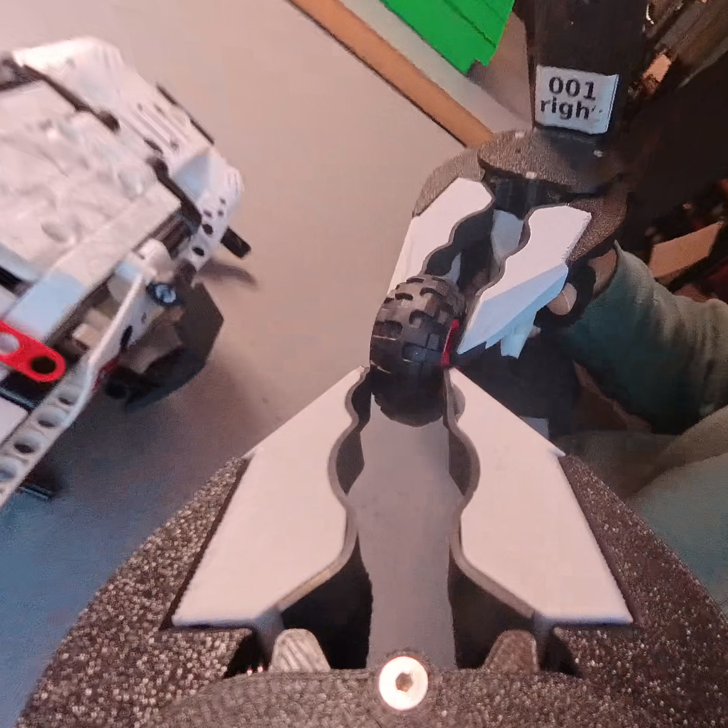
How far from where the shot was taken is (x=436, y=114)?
572mm

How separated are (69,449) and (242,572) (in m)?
0.137

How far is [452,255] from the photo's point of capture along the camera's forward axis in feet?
0.640

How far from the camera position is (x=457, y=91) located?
0.586m

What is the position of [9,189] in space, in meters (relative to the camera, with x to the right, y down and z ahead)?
(-0.082, -0.039, 0.117)

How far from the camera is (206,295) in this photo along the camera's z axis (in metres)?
0.138

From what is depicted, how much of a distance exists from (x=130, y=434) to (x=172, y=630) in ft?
0.460

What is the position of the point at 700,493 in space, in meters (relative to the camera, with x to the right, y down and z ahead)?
(0.186, 0.071, 0.201)

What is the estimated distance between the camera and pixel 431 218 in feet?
0.666

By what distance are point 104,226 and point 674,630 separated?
0.515ft

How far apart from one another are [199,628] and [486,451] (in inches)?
2.55

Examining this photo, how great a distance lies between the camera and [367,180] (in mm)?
407

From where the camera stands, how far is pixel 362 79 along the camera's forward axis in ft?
1.746

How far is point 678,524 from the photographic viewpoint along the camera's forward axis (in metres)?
0.199

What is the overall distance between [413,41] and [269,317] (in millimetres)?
535

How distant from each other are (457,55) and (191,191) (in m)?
0.607

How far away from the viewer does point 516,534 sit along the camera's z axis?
0.230ft

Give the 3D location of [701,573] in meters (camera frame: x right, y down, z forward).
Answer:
(0.172, 0.106, 0.180)
